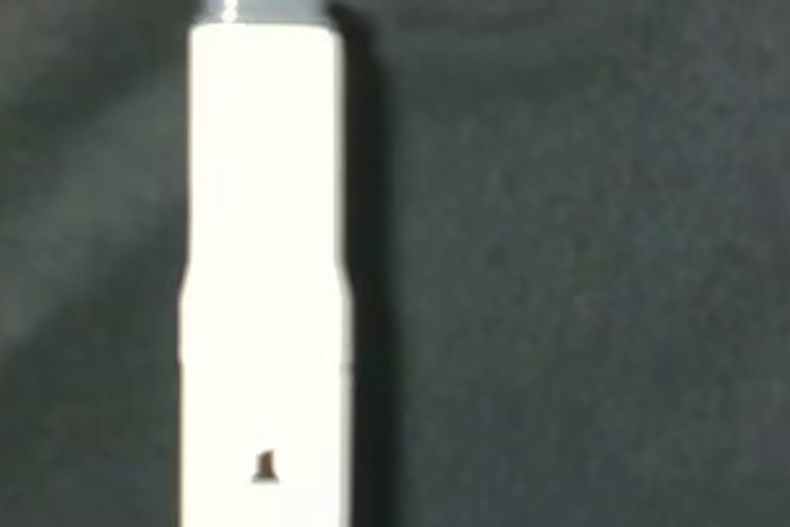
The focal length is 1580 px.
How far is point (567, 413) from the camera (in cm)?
16.4
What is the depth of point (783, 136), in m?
0.165
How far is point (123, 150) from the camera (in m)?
0.158
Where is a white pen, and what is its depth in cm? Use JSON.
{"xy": [264, 296], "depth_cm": 14.4}
